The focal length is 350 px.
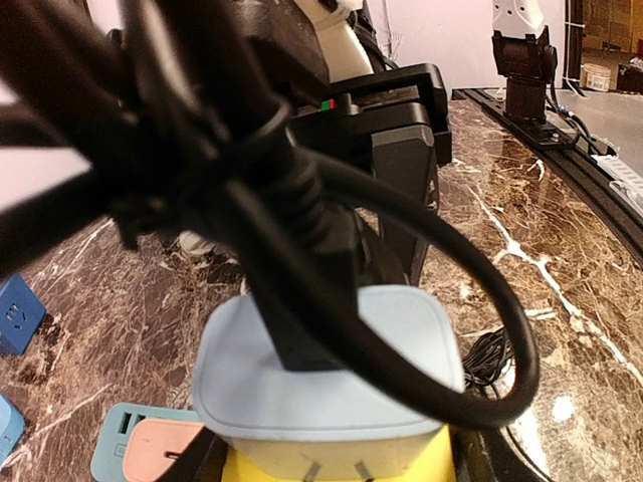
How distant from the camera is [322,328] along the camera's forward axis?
0.04m

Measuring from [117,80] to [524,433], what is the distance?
207mm

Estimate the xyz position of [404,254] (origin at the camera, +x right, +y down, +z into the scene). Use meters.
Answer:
(0.030, 0.004, 0.111)

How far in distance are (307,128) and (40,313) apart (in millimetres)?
332

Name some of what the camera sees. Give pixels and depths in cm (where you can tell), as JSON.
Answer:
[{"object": "yellow block", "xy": [417, 468]}, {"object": "blue plug", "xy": [18, 317], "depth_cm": 23.8}, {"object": "black connector", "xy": [306, 346]}]

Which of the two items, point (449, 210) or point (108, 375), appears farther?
point (449, 210)

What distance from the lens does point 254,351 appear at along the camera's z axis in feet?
0.17

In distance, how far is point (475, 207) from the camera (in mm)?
297

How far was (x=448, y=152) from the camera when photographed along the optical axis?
5.81 inches

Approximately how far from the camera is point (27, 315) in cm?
25.1

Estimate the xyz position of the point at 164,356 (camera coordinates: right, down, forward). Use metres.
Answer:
(-0.106, 0.082, 0.222)

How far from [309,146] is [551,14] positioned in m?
0.76

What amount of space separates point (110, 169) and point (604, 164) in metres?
0.49

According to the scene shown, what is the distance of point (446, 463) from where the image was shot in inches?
2.37

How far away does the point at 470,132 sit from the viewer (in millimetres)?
437

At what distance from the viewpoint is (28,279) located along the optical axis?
1.110 feet

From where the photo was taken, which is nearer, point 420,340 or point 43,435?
point 420,340
